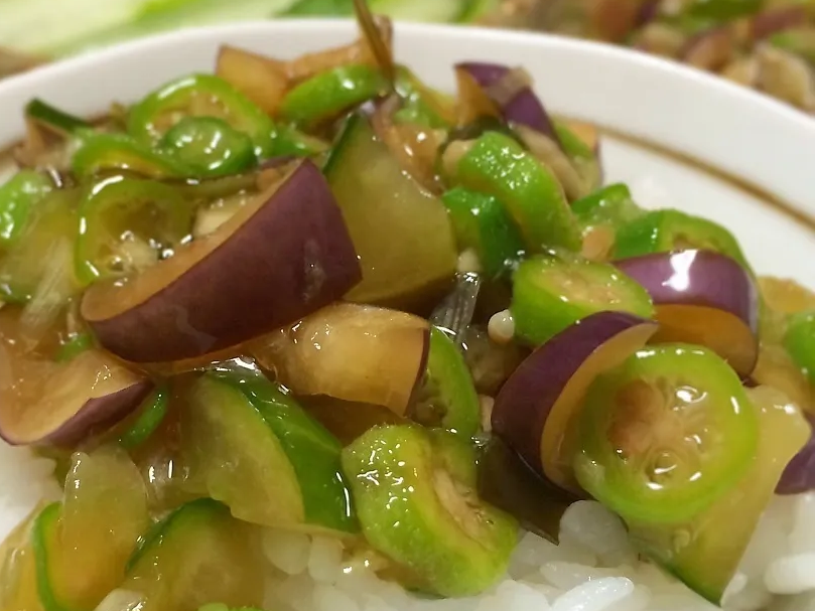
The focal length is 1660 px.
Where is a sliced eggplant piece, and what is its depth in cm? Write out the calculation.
Position in the image: (233, 277)
Opposite edges: (100, 341), (346, 224)
Size in pixels = sqrt((346 - 100)^2 + (341 - 224)^2) = 272 px
True size ≈ 3.0 cm
Depth = focal length * true size / size in pixels = 1660 * 3.0 / 272 = 18.3 cm
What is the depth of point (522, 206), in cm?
19.8
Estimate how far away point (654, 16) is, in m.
0.363
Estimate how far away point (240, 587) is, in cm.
18.3
